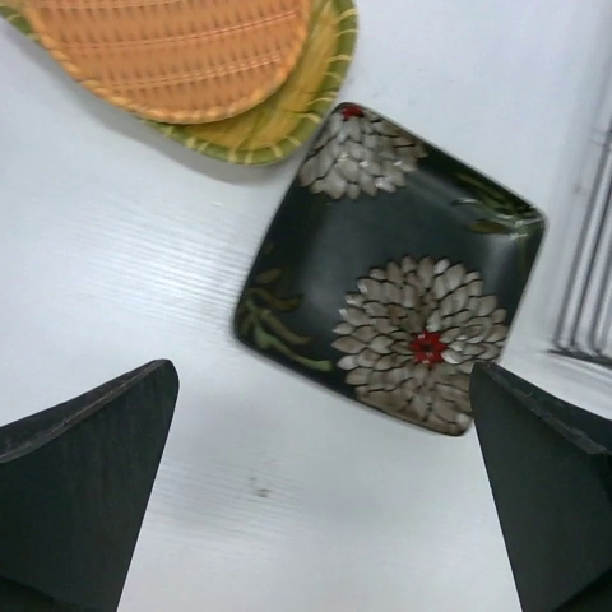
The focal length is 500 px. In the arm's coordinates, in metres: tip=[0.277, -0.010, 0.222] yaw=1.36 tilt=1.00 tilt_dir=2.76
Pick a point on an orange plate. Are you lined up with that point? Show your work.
Orange plate: pixel (168, 51)
Where the gripper would land if lowered vertically: (258, 365)
Offset right in the image ≈ -0.065 m
Offset up in the image ≈ 0.203 m
Image right, in the arm's axes = (cos(yaw), sin(yaw)) = (cos(1.36), sin(1.36)) = (0.209, 0.978)
Image up, in the arm's axes = (-sin(yaw), cos(yaw)) = (-0.978, 0.209)
Move = offset right * image right + offset up * image up = -0.065 * (0.209, 0.978) + 0.203 * (-0.978, 0.209) = (-0.212, -0.021) m
Target = tip + move = (0.277, -0.010) + (-0.212, -0.021) = (0.065, -0.031) m
Distance to move = sqrt((-0.212)^2 + (-0.021)^2) = 0.213 m
Lined up (within 0.02 m)? 0.213 >= 0.02, so no
